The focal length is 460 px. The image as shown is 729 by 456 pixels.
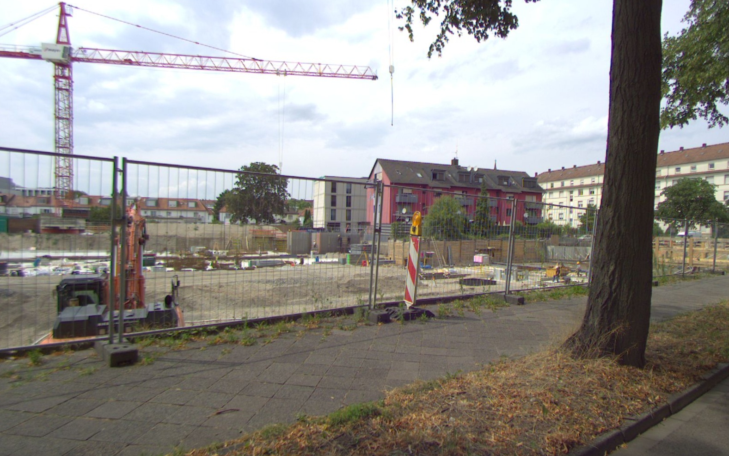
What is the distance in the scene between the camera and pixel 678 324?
685 cm

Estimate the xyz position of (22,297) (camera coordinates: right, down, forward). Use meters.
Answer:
(-16.12, 3.19, 22.39)

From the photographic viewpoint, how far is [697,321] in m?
7.26

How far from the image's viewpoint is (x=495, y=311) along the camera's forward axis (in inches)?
301

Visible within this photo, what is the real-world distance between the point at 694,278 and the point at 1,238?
283 ft

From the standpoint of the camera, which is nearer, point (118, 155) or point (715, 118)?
point (118, 155)

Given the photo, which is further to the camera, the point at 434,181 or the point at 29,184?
the point at 434,181

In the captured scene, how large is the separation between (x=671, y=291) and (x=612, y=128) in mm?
8490

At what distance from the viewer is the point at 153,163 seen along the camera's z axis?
4849 mm

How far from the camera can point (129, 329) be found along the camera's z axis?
1038cm

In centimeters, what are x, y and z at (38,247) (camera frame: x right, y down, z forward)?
(-4918, 292, 7173)

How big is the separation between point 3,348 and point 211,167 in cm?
1710

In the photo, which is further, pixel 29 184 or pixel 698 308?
pixel 698 308

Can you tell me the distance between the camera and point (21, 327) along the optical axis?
64.6 feet

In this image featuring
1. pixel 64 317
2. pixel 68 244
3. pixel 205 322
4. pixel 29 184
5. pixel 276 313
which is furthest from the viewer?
pixel 68 244

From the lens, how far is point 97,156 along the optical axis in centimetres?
463

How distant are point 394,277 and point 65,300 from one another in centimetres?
2602

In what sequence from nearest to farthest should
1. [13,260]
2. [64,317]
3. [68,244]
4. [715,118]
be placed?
[64,317] < [715,118] < [13,260] < [68,244]

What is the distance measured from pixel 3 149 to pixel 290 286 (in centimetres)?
2615

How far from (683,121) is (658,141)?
1214 cm

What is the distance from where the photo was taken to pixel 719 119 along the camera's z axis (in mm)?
14988

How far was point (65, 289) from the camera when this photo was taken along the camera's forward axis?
37.8 ft

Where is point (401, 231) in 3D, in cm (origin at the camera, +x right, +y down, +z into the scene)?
(525, 52, 6477)
